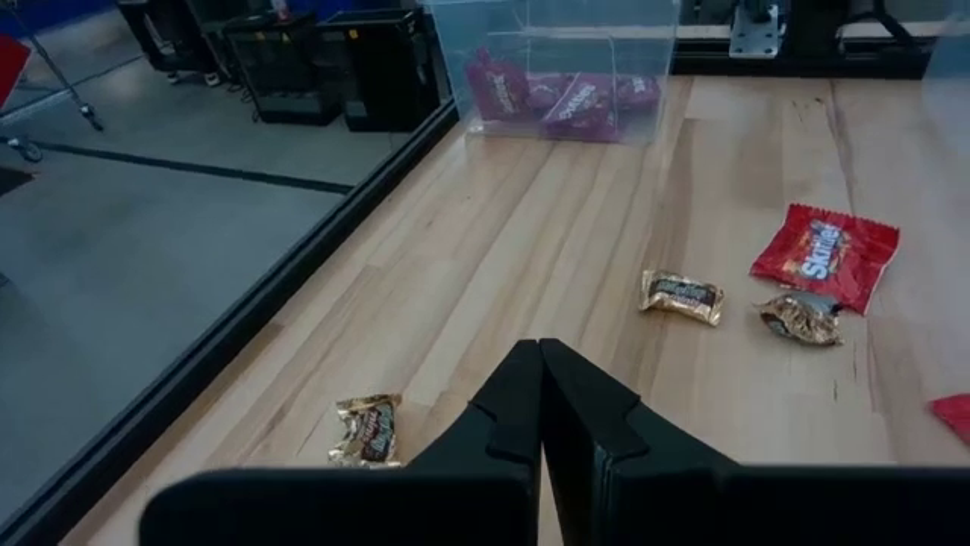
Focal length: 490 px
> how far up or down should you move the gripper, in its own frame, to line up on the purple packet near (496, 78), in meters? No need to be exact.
up by 0.08
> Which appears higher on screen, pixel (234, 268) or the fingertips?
pixel (234, 268)
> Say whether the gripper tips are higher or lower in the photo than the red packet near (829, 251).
lower
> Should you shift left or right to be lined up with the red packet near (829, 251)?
right
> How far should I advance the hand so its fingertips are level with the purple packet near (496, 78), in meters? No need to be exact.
0.44
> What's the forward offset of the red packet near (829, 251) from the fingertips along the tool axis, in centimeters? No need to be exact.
22
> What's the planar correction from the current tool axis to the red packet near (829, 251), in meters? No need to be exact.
right by 0.22 and down by 0.04
